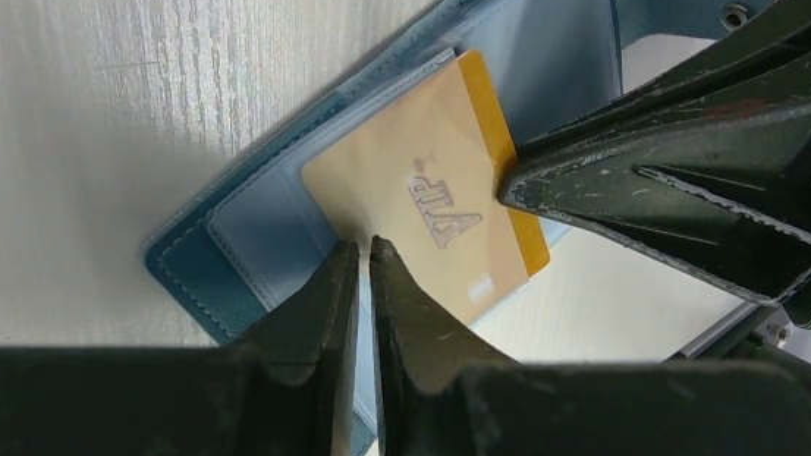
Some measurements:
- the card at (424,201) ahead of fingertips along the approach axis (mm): 14
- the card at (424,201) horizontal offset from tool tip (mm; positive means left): -17
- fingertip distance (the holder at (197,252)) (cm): 4.3
